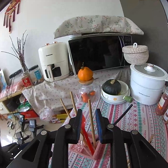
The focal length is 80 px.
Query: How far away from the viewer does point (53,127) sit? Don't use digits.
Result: six hundred sixty-six millimetres
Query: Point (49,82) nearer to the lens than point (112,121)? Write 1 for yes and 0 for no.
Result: 0
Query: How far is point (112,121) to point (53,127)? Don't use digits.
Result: six hundred fifteen millimetres
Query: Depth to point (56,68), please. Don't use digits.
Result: five hundred fifty-eight millimetres
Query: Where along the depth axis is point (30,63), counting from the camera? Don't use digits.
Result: seven hundred thirty-eight millimetres
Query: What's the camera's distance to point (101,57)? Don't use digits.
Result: five hundred eight millimetres
